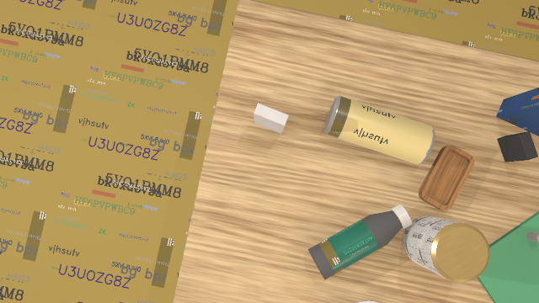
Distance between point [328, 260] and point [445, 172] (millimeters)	200 mm
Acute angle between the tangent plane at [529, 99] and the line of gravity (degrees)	0 deg
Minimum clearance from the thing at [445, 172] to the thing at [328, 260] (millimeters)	33 mm
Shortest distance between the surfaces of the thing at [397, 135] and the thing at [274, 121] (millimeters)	52 mm
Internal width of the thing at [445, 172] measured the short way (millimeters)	33 mm
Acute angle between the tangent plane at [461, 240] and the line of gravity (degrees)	90 deg
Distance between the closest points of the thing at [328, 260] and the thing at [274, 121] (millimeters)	149 mm
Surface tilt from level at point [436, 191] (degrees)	0 deg
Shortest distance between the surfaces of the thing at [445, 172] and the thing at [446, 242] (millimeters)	13 mm
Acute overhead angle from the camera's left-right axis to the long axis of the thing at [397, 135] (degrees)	18 deg
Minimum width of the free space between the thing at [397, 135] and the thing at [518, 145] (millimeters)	97 mm
